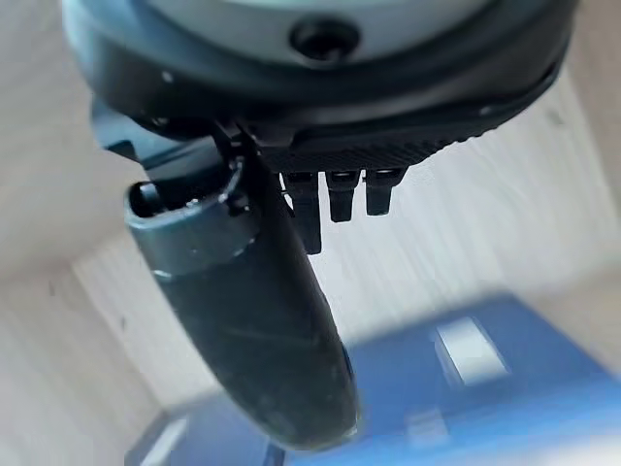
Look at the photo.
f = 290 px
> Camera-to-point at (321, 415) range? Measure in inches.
3.1 inches
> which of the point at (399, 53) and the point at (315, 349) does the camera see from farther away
The point at (315, 349)
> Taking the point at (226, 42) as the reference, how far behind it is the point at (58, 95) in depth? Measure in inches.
3.9 inches
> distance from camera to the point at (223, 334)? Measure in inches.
2.5 inches
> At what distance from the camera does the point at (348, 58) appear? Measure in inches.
1.8 inches
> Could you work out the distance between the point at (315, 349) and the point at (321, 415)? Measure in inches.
0.8 inches
